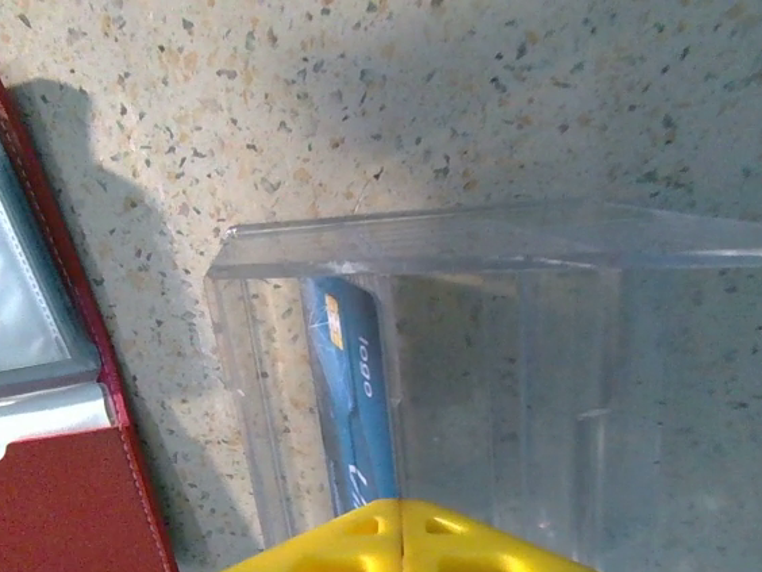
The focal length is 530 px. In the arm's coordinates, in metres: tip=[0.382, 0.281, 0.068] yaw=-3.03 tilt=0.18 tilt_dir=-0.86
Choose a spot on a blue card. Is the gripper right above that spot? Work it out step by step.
Blue card: at (356, 392)
Spot straight below the gripper: (422, 397)
Error right in the picture ≈ -0.014 m
Error up in the picture ≈ 0.012 m
Picture right, in the arm's axes = (cos(yaw), sin(yaw)) = (cos(-3.03), sin(-3.03)) = (-0.994, -0.111)
Picture up, in the arm's axes = (-sin(yaw), cos(yaw)) = (0.111, -0.994)
Move = error right × picture right + error up × picture up = -0.014 × (-0.994, -0.111) + 0.012 × (0.111, -0.994) = (0.015, -0.010) m
Target = tip + move = (0.382, 0.281) + (0.015, -0.010) = (0.397, 0.271) m
Length of the move = √(0.015² + (-0.010)²) = 0.018 m
Lined up (within 0.02 m)? 0.018 < 0.02, so yes
